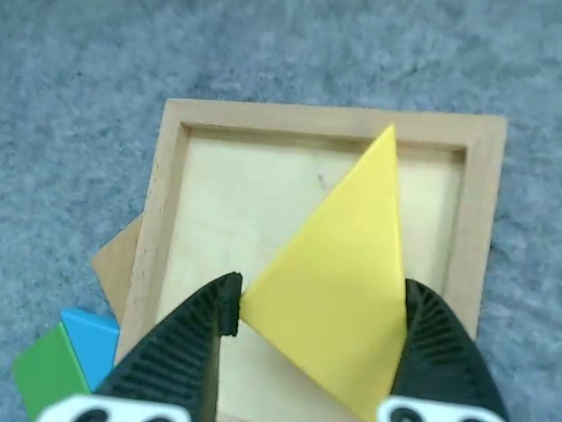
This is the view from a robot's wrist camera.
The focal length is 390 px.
Query: Check whether the distance from the camera to pixel column 233, row 134 exceeds 9 centimeters.
Result: Yep
Query: I want the one farther from the camera, the large yellow triangle at column 342, row 291 or pixel column 352, row 47.
Result: Pixel column 352, row 47
Query: How far back from the lens is pixel column 423, row 258?
Result: Roughly 12.2 centimeters
Query: Who's closer to the camera, pixel column 290, row 309 or pixel column 457, row 51?
Result: Pixel column 290, row 309
Query: I need the actual distance from the large yellow triangle at column 342, row 291 to pixel column 290, row 309, not the on-screen one.
Result: Roughly 1.5 centimeters
